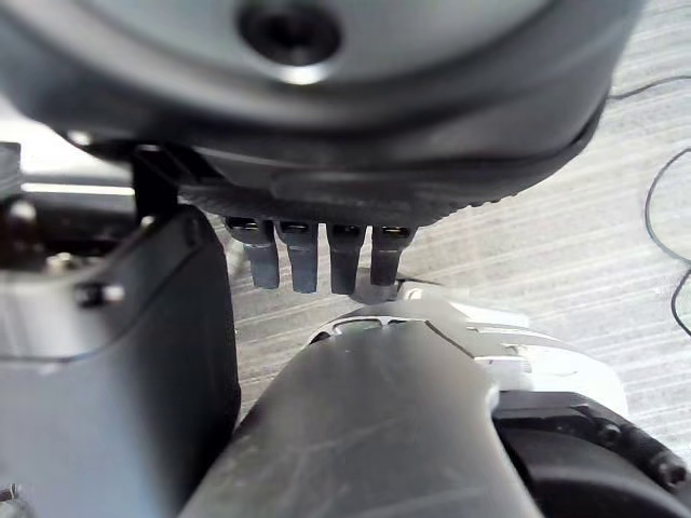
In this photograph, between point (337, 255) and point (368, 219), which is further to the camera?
point (337, 255)

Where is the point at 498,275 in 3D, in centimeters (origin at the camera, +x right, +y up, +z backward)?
(29.1, -0.9, -61.4)

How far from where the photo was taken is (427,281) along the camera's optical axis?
64.0 cm

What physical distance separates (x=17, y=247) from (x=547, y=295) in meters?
0.698

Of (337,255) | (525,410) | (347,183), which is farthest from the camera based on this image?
(337,255)

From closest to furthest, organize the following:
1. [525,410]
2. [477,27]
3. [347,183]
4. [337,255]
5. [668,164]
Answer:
[477,27] < [347,183] < [525,410] < [337,255] < [668,164]

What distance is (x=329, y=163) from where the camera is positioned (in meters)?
0.055

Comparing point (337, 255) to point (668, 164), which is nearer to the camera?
point (337, 255)

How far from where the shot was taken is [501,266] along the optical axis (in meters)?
0.612

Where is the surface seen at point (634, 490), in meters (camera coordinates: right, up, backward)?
(0.056, -0.043, -0.062)

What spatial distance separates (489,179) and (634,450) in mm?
78

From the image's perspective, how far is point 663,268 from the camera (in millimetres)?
563

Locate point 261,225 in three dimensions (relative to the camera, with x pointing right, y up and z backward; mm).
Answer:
(-32, 18, -126)

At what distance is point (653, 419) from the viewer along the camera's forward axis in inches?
22.82

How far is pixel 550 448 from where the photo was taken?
0.232 feet

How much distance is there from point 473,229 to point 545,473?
60.4 cm

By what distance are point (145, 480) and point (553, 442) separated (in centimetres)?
8.2

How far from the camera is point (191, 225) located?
62 mm

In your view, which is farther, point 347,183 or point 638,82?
point 638,82

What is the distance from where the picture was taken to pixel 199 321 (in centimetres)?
6.1

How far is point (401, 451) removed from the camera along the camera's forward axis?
6.3cm

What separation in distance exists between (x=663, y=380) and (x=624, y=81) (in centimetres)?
53.1

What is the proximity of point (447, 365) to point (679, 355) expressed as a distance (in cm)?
74.9
